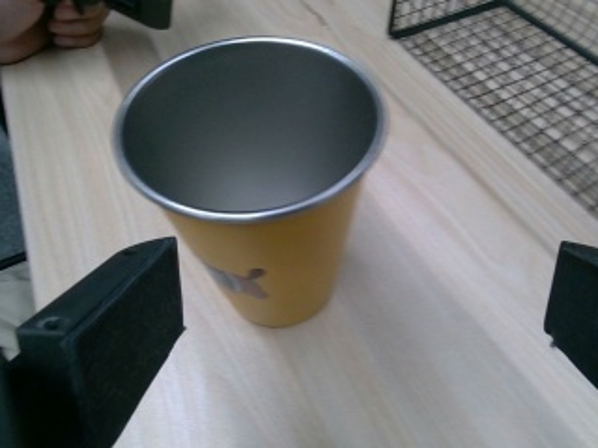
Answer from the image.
Q1. Estimate depth: the cup near (255,176). Answer in millimetres. Roughly is fine.
A1. I'd say 193 mm.

Q2. Is the separation between the point at (402,135) and the camera under 200 mm? Reply YES or NO.
A2. NO

Q3. Which is farther out, the point at (417,322) or the point at (397,81)?
A3. The point at (397,81) is the farther one.

Q4. Which one is more in the foreground, the point at (281,254) or the point at (225,34)?
A4. The point at (281,254) sits closer.

Q5. Give me the direct distance from the point at (417,322) to the cup near (255,176). Answer in millimetres. Roughly is fine.
A5. 110 mm

Q6. The point at (580,75) or the point at (144,19), farther from camera?
A6. the point at (580,75)

Q7. Estimate the true distance between the point at (144,19) and the point at (397,81). Answer in millimetres. Roughly is fine.
A7. Approximately 184 mm.

